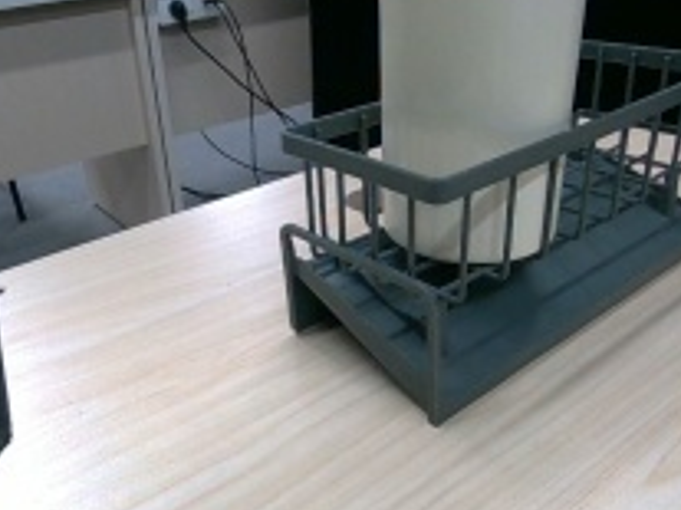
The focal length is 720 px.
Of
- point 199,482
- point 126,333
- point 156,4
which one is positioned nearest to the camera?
point 199,482

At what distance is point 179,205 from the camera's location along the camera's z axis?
5.953 ft

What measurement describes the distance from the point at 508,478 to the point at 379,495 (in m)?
0.047

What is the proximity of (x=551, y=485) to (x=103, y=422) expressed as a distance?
0.179 m

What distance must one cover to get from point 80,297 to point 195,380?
11.4 cm

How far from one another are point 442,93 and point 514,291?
11.0cm

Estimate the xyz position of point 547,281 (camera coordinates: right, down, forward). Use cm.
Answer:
(9.9, 1.3, 35.2)

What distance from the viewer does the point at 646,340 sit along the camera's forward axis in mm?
341

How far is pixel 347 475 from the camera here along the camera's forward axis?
268mm

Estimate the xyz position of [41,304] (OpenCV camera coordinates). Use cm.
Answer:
(-16.8, 2.8, 39.1)

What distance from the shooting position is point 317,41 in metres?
1.571

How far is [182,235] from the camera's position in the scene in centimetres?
47.0

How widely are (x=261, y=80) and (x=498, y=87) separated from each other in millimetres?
1640

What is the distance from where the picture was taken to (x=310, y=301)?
354 mm

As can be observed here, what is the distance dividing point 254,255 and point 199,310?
7.1 centimetres

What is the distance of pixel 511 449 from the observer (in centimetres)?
27.9

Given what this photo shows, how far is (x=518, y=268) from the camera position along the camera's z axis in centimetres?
35.7

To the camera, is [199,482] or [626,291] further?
[626,291]

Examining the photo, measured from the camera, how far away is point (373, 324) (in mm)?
307

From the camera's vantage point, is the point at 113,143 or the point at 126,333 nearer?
the point at 126,333

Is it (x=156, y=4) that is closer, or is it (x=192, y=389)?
(x=192, y=389)

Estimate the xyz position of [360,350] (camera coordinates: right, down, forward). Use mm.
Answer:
(9, 45, 342)

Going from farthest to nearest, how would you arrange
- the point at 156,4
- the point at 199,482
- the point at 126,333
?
the point at 156,4 > the point at 126,333 > the point at 199,482
